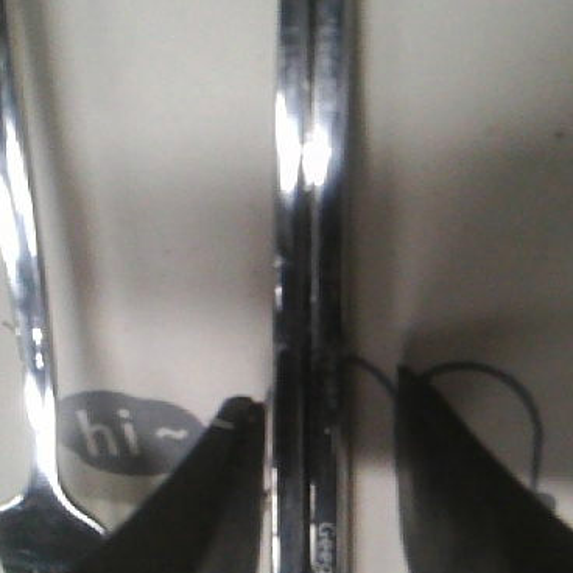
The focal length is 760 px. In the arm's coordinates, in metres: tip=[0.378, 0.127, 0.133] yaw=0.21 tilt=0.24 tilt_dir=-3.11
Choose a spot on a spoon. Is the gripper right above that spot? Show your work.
Spoon: pixel (41, 533)
Where the gripper would land: (354, 411)
Gap right in the image ≈ -0.053 m
Gap up in the image ≈ -0.021 m
Image right, in the arm's axes = (cos(yaw), sin(yaw)) = (cos(0.21), sin(0.21)) = (0.978, 0.208)
Image up, in the arm's axes = (-sin(yaw), cos(yaw)) = (-0.208, 0.978)
Move = gap right * image right + gap up * image up = -0.053 * (0.978, 0.208) + (-0.021) * (-0.208, 0.978) = (-0.047, -0.032) m
Target = tip + move = (0.378, 0.127) + (-0.047, -0.032) = (0.331, 0.095) m
Length of the move = sqrt((-0.047)^2 + (-0.032)^2) = 0.057 m
Lined up (within 0.02 m)? 0.057 >= 0.02, so no
